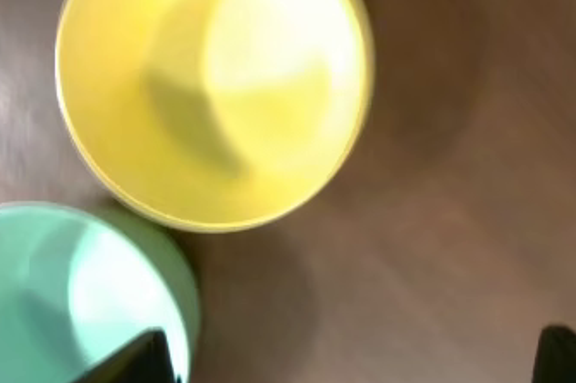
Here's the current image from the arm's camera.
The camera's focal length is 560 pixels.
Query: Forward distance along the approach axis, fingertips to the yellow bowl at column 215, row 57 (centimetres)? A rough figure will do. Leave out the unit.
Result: 18
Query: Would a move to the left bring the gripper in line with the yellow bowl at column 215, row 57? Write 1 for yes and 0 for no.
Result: 1
